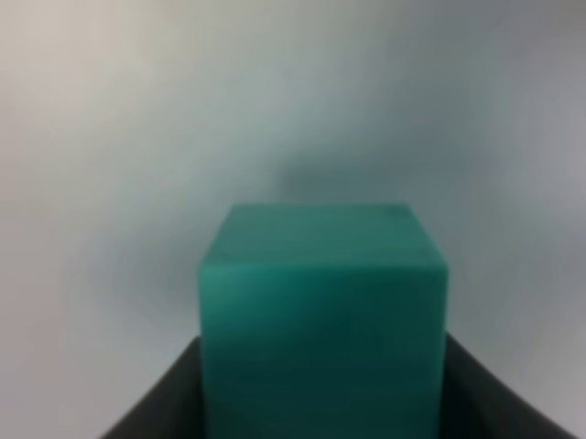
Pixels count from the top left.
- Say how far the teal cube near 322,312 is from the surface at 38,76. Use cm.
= 10.7
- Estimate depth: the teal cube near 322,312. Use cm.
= 9.7
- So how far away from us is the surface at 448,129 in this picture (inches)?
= 6.6
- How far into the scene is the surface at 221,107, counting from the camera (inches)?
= 6.2
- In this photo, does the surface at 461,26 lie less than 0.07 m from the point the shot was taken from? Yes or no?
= no
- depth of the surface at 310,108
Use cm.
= 16.1
